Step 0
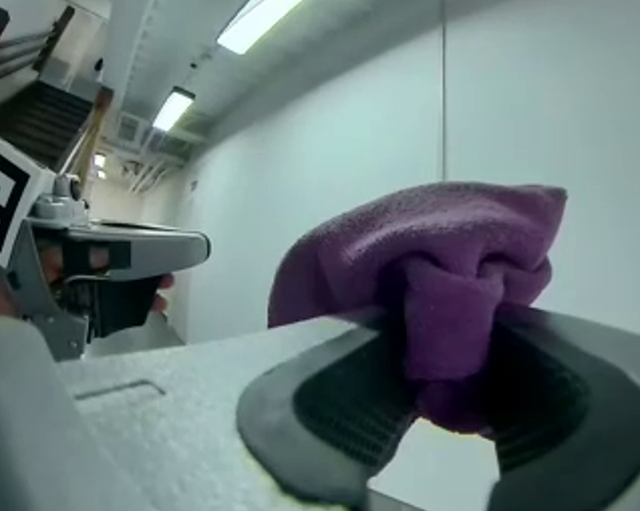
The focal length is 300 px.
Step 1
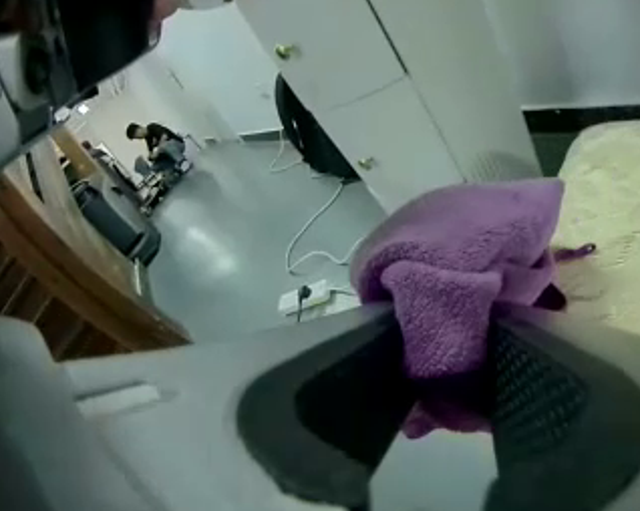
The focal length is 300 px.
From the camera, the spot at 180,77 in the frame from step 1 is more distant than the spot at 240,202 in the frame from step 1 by 101cm.
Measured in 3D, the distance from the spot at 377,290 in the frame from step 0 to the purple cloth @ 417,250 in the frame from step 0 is 2cm.
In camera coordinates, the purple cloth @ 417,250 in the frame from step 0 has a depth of 9cm.
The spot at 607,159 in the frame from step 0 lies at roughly 50cm from the camera.
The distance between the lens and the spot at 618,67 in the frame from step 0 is 43cm.
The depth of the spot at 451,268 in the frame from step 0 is 8cm.
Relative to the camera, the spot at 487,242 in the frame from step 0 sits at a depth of 8cm.
